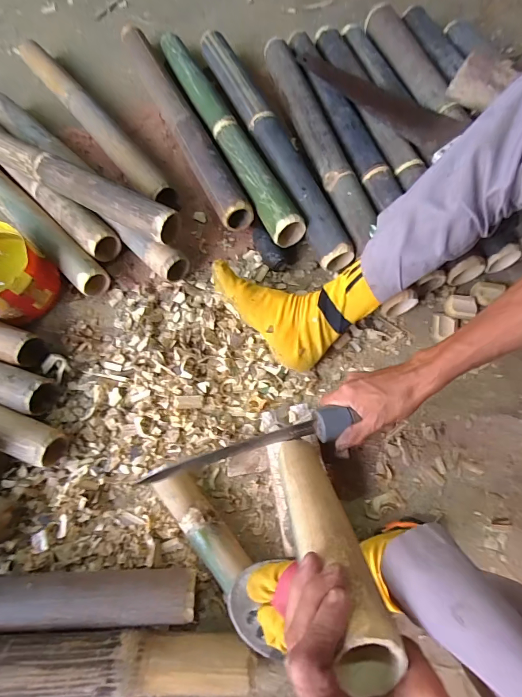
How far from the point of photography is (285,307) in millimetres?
519

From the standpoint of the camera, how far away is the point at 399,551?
21.8 cm

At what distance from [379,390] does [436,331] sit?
0.786 ft

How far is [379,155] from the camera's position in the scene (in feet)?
2.00

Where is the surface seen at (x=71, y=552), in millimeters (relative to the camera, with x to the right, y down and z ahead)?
(-248, 266, 457)

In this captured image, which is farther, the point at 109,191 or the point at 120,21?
the point at 120,21

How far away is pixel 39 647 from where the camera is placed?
0.36m

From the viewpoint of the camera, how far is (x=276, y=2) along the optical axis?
36.12 inches

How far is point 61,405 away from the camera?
54.0cm

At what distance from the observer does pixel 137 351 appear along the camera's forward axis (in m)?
0.57

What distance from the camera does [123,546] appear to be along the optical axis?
18.20 inches

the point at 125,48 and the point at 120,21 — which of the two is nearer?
the point at 125,48

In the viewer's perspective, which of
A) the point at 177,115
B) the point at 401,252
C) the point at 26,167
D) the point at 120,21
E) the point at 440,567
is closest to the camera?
the point at 440,567

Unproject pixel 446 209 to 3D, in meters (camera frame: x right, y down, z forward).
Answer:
(0.213, -0.160, 0.403)

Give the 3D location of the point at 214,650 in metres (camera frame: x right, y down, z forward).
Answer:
(-0.051, 0.332, 0.385)

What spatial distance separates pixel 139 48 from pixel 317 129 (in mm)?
517

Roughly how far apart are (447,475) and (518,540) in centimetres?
10.7

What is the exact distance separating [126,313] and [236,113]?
477mm

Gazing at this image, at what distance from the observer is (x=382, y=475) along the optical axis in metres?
0.49

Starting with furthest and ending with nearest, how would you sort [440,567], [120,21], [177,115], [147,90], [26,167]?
1. [120,21]
2. [147,90]
3. [177,115]
4. [26,167]
5. [440,567]

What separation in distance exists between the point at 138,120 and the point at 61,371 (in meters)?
0.59

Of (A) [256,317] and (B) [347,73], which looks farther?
(B) [347,73]

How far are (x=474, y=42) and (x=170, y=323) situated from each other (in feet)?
2.80
